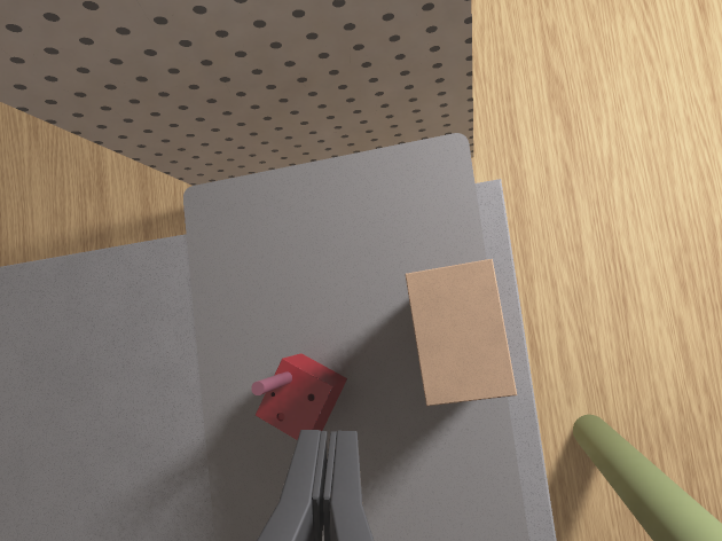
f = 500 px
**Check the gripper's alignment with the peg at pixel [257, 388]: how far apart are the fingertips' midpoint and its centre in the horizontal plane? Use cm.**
Roughly 15.4 centimetres

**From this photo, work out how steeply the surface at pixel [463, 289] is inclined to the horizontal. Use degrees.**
Roughly 0 degrees

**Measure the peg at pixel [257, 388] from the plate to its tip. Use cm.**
Roughly 7.0 centimetres

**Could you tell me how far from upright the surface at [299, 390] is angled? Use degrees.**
Roughly 90 degrees

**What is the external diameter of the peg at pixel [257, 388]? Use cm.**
Roughly 1.3 centimetres

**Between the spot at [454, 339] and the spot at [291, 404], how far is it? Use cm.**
Roughly 21.9 centimetres

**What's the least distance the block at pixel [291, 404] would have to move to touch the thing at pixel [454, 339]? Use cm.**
Roughly 10.5 centimetres

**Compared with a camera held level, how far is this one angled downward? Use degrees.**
Roughly 76 degrees

